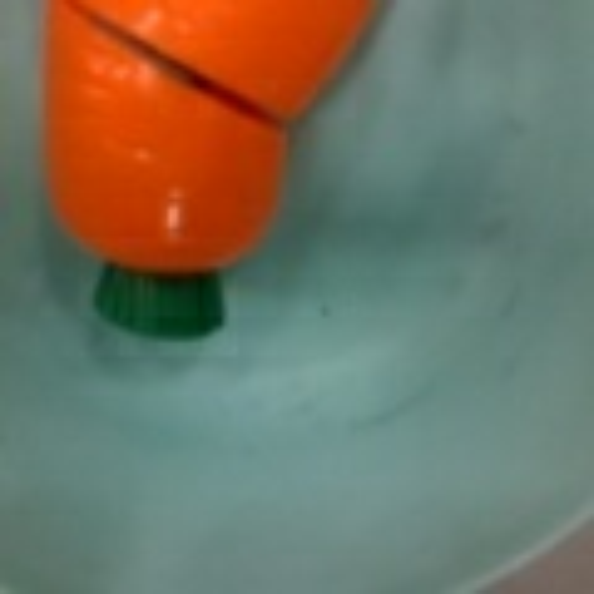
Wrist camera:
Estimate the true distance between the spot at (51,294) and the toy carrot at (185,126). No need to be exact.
~2 inches
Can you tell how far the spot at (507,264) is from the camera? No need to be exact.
~5 inches
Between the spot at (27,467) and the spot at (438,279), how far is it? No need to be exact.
~3 inches
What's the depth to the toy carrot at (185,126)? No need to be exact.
~4 inches
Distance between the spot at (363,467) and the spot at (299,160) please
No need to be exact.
~2 inches
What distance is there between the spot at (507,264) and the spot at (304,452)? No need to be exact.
~2 inches
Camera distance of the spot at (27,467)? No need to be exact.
~5 inches
